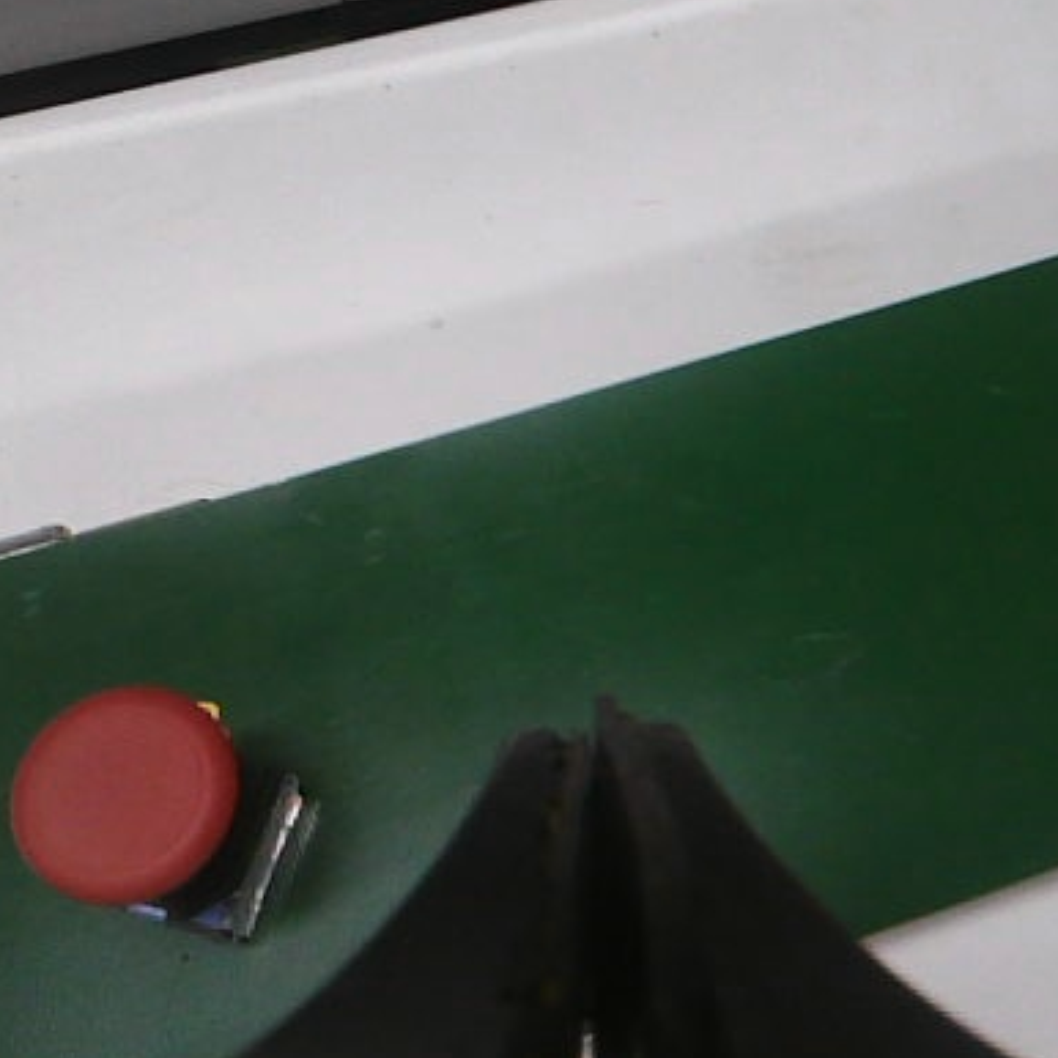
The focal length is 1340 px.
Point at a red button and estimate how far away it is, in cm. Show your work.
Location: (124, 790)
Endpoints: (15, 794), (237, 794)
Span in pixels = 237 - 15 = 222 px
Real span ≈ 4.1 cm
Depth = focal length · real span / span in pixels = 1340 · 4.1 / 222 = 24.7 cm
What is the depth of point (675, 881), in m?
0.090
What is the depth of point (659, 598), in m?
0.326
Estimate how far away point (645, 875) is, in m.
0.092
